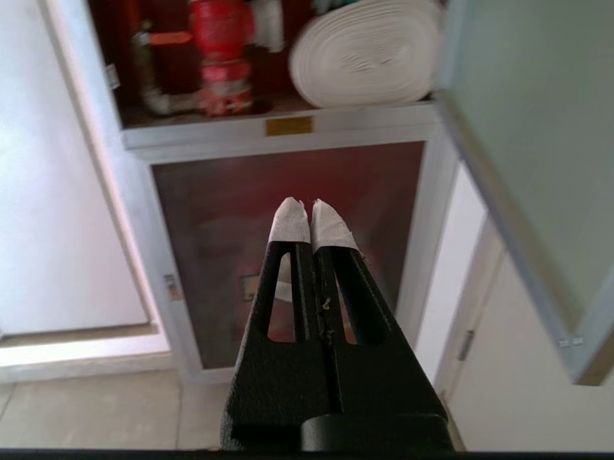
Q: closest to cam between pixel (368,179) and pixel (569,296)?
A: Pixel (569,296).
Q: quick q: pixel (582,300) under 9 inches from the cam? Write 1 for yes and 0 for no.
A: 0
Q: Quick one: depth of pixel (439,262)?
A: About 40.7 inches.
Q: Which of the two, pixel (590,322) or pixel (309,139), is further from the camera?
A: Pixel (309,139).
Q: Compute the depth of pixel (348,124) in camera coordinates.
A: About 31.4 inches.
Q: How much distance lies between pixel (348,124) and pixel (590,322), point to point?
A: About 21.9 inches.
